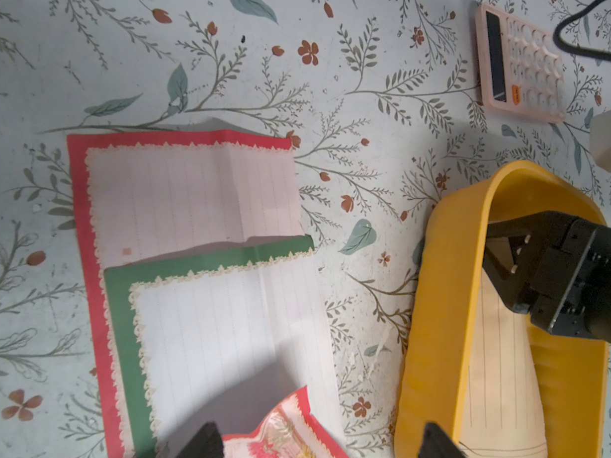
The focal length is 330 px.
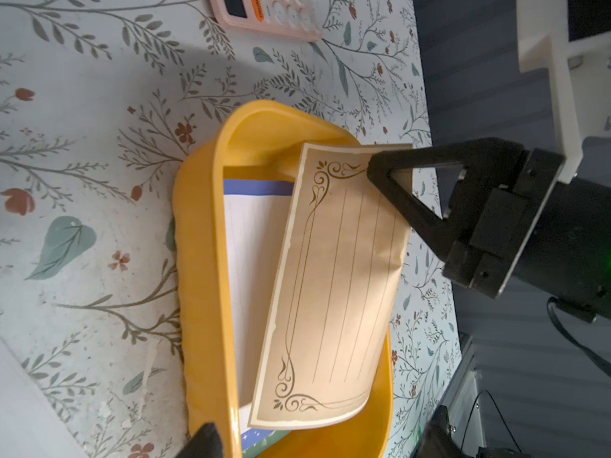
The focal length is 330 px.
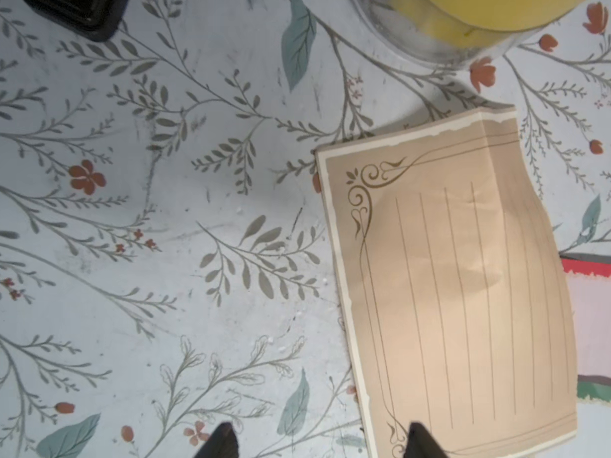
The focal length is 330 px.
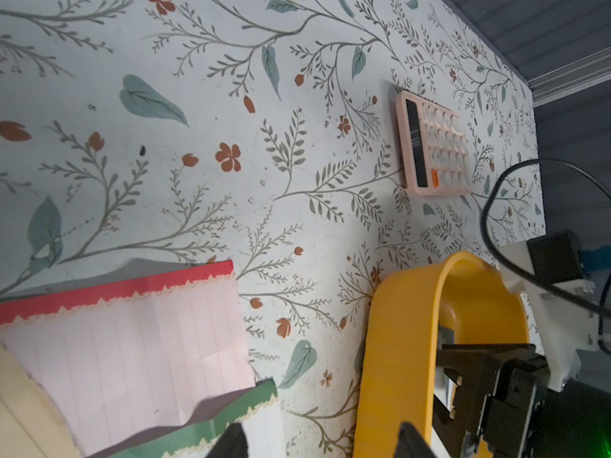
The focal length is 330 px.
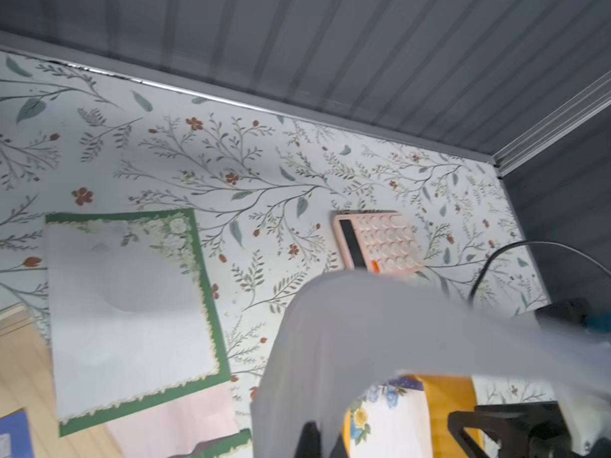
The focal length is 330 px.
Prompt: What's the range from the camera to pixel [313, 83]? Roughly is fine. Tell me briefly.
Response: 50 centimeters, roughly.

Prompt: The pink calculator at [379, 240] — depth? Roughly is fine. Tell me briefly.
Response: 44 centimeters from the camera.

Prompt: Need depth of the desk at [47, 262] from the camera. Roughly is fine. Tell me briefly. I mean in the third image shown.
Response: Looks like 16 centimeters.

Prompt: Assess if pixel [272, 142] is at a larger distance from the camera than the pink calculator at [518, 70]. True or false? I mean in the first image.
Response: False

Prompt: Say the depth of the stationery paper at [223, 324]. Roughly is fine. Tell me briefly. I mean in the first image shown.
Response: Around 19 centimeters.

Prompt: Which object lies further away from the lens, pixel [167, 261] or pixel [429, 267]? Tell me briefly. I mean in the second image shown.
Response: That would be pixel [429, 267].

